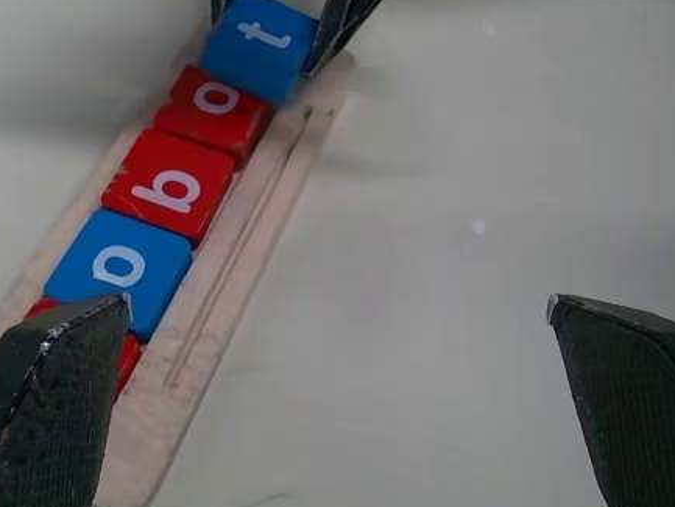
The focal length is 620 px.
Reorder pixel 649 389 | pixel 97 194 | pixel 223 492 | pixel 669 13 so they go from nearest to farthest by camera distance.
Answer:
pixel 649 389 → pixel 223 492 → pixel 97 194 → pixel 669 13

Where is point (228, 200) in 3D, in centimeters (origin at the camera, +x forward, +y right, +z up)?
(18.8, -3.4, 1.6)

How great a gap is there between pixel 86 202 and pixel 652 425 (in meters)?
0.15

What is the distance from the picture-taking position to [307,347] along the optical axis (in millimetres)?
167

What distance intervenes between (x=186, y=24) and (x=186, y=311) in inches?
4.49

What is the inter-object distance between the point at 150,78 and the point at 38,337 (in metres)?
0.15

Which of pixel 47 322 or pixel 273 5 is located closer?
pixel 47 322

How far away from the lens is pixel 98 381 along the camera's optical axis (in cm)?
8.6

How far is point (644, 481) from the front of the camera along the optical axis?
78 mm

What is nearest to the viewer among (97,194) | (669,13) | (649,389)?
(649,389)

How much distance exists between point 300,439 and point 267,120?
0.10 meters

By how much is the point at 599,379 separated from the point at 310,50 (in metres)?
0.15

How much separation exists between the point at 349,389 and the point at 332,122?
9.3 centimetres

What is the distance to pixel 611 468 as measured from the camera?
8.6 centimetres

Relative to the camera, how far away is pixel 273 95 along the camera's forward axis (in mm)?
205

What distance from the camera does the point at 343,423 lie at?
0.517ft

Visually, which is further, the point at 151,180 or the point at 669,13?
the point at 669,13

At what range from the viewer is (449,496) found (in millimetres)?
151

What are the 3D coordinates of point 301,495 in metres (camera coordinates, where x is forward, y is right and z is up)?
(0.147, -0.009, -0.058)

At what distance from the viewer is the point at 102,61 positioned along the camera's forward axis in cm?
20.6

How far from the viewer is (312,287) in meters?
0.18

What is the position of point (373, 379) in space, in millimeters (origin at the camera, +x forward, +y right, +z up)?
(165, 9, -34)

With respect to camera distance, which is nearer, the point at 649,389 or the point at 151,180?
the point at 649,389
